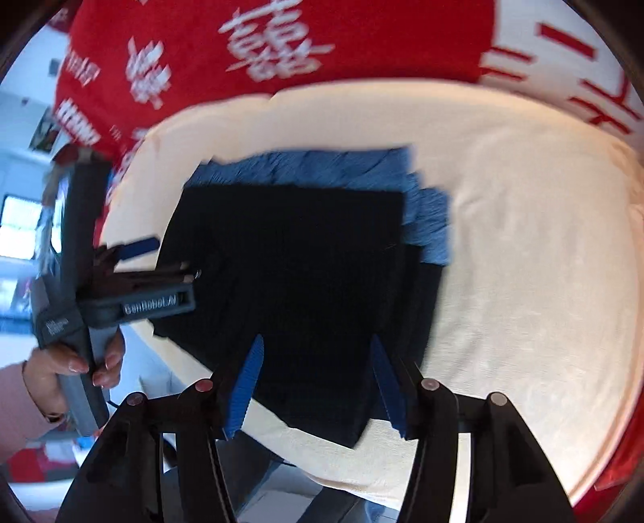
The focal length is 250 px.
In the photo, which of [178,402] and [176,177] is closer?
[178,402]

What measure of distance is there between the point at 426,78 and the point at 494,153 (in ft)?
0.434

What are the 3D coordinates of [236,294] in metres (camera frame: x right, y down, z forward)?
(-0.061, 0.015, 0.183)

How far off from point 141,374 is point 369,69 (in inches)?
54.89

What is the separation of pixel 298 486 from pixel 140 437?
1008 mm

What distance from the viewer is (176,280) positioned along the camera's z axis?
0.142 metres

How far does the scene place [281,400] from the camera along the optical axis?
0.475ft

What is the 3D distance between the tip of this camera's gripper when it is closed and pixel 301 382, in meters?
0.034

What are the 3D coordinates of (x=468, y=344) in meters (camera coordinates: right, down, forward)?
(0.118, 0.054, 0.162)

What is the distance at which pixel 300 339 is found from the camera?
5.96 inches

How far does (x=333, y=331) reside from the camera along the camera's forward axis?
0.144 m

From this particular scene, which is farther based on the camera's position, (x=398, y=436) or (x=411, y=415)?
(x=398, y=436)

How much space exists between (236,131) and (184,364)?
0.387m

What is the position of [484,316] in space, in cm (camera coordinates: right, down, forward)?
(13.1, 3.2, 16.1)

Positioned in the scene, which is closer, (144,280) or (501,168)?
(144,280)

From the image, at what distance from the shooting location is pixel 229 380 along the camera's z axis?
0.081 metres

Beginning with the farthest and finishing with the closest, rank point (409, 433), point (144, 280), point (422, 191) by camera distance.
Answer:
1. point (422, 191)
2. point (144, 280)
3. point (409, 433)

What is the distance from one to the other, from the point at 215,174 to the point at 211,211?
3.9 cm

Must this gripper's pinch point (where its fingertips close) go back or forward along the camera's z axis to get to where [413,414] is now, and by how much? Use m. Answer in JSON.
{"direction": "back", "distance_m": 0.063}

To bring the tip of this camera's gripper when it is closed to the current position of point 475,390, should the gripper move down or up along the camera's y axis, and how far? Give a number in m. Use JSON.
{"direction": "down", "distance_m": 0.055}

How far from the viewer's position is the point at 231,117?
14.89 inches

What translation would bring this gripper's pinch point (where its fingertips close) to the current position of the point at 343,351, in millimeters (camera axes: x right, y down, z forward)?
(14, 8, 10)

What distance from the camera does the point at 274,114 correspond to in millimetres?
328

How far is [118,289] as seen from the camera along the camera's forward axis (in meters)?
0.116

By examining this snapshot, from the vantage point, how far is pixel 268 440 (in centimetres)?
24.2

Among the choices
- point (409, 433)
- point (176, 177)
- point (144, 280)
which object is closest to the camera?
point (409, 433)

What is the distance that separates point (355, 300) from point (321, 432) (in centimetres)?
8.7
